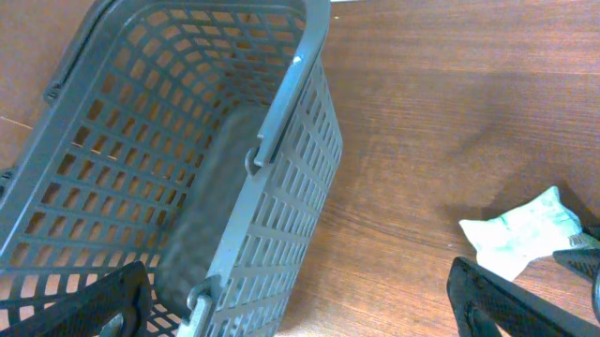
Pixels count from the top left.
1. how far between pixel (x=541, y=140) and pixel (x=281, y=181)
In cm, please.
approx. 36.4cm
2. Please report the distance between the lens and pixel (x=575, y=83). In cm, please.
approx. 40.3cm
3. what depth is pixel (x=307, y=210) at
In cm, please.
approx. 36.6cm
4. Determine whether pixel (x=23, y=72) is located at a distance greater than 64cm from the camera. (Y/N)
N
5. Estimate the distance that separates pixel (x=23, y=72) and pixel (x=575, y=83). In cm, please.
approx. 69.5cm
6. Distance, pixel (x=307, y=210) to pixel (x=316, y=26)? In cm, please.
approx. 21.1cm
